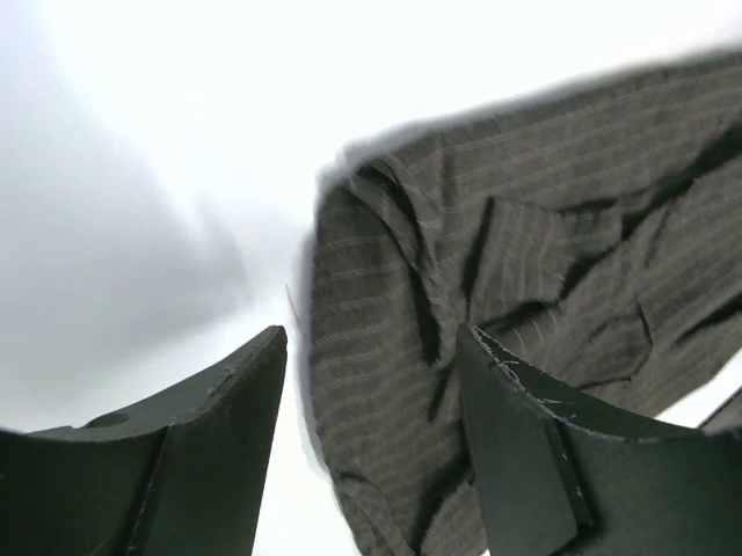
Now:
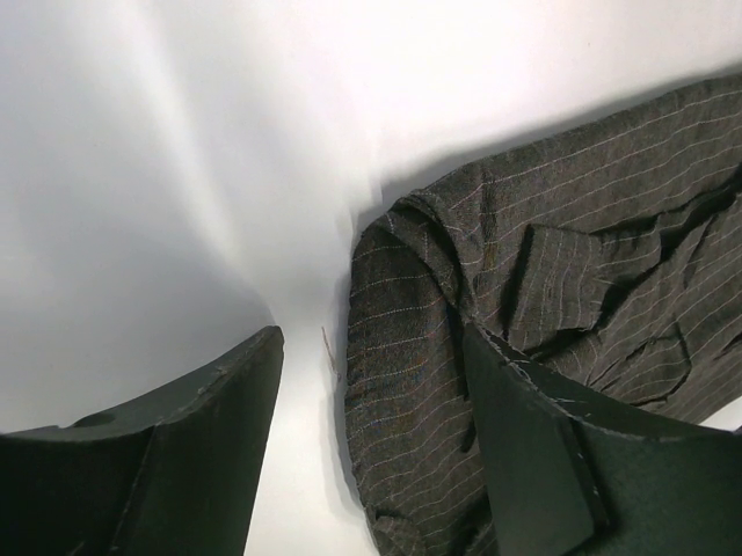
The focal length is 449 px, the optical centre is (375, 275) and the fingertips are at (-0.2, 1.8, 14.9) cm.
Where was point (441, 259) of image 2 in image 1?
[400, 220]
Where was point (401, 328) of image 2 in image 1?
[364, 288]
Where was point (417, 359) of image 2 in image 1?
[380, 321]
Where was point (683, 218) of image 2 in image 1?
[643, 201]
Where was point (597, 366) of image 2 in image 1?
[559, 339]
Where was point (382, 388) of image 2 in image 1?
[345, 348]
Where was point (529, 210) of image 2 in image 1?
[489, 180]
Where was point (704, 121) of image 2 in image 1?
[662, 107]
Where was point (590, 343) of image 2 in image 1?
[551, 315]
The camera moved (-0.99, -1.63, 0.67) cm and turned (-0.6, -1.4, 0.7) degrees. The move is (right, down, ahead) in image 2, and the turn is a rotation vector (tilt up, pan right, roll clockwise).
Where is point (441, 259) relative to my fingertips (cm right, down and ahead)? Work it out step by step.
In image 1: (400, 220)
Lens distortion: small
Corrected for the turn = (400, 220) rotated by (0.6, 1.4, -0.7) degrees = (410, 215)
Disparity in y = 215 - 259 = -44 px
Pixels from centre = 215 - 275 = -60 px
Depth = (focal length * move down - pixels from centre * move ahead) / disparity = (449 * (-1.63) - (-60) * 0.67) / (-44) = (-731.87 - (-40.2)) / (-44) = -691.67 / (-44) = 15.7 cm
Right of the camera = (x - centre x) * depth / focal length = (441 - 375) * 15.7 / 449 = 2.3 cm
Down from the camera = (y - centre y) * depth / focal length = (259 - 275) * 15.7 / 449 = -0.6 cm
Offset = (right, down, depth) - fingertips = (2.3, -0.6, 15.7) - (-0.2, 1.8, 14.9) = (2.5, -2.4, 0.8) cm
Between the fingers? no
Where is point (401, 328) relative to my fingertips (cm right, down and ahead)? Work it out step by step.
In image 1: (364, 288)
Lens distortion: small
Corrected for the turn = (364, 288) rotated by (0.6, 1.4, -0.7) degrees = (375, 283)
Disparity in y = 283 - 328 = -45 px
Pixels from centre = 283 - 275 = 8 px
Depth = (focal length * move down - pixels from centre * move ahead) / disparity = (449 * (-1.63) - 8 * 0.67) / (-45) = (-731.87 - 5.36) / (-45) = -737.23 / (-45) = 16.4 cm
Right of the camera = (x - centre x) * depth / focal length = (401 - 375) * 16.4 / 449 = 0.9 cm
Down from the camera = (y - centre y) * depth / focal length = (328 - 275) * 16.4 / 449 = 1.9 cm
Offset = (right, down, depth) - fingertips = (0.9, 1.9, 16.4) - (-0.2, 1.8, 14.9) = (1.1, 0.1, 1.5) cm
Between the fingers? maybe
